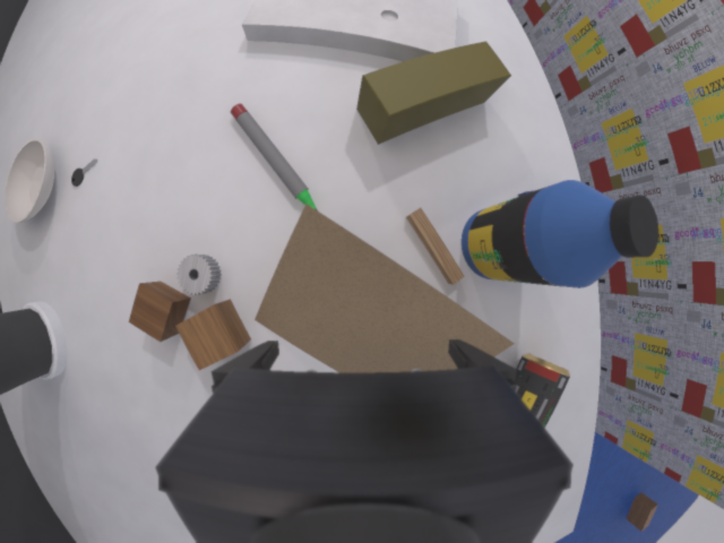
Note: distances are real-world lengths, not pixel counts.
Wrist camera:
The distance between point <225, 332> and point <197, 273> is 6.4 cm.
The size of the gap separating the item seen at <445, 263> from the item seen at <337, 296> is 2.0 cm.
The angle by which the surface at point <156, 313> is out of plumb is 90 degrees.
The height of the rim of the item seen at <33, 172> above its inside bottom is 3.0 cm.
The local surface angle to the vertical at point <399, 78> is 90 degrees.
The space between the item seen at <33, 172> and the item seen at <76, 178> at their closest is 2.5 cm.
